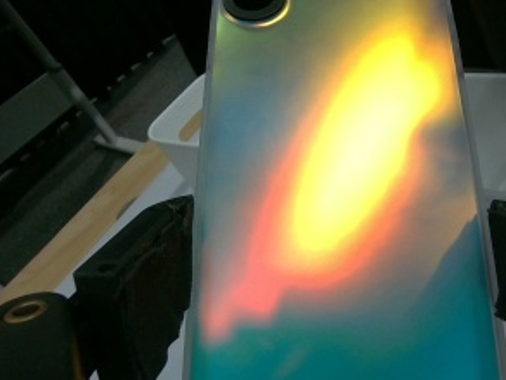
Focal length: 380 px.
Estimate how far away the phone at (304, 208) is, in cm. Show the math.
Actual span ≈ 6.6 cm
Edges: (196, 208), (477, 208)
Apparent span = 477 - 196 = 281 px
Depth = focal length * actual span / apparent span = 380 * 6.6 / 281 = 8.9 cm
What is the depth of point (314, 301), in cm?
8.4
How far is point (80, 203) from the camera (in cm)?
154.4
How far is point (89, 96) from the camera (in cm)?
206.4
